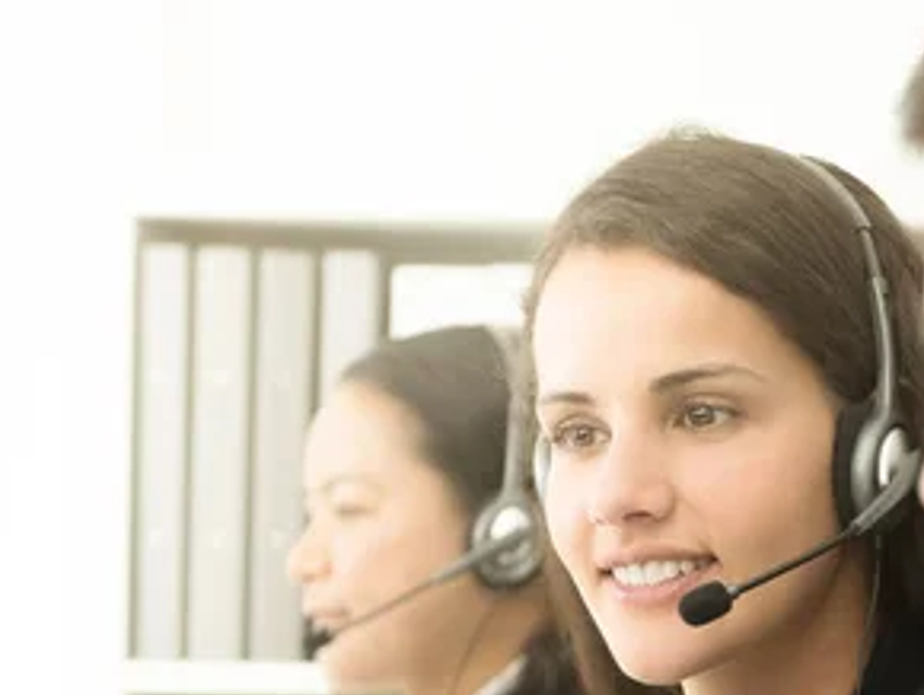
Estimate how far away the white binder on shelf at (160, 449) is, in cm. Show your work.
Opposite edges: (165, 241), (157, 659)
Real span ~ 29.3 cm
Span in pixels = sqrt((165 - 157)**2 + (659 - 241)**2) = 418 px
Focal length ~ 4240 px
Distance = focal length * real span / span in pixels = 4240 * 29.3 / 418 = 297.2 cm
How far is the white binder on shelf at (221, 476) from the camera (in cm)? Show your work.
Opposite edges: (224, 244), (214, 659)
Real span ~ 29.1 cm
Span in pixels = sqrt((224 - 214)**2 + (659 - 244)**2) = 415 px
Distance = focal length * real span / span in pixels = 4240 * 29.1 / 415 = 297.3 cm
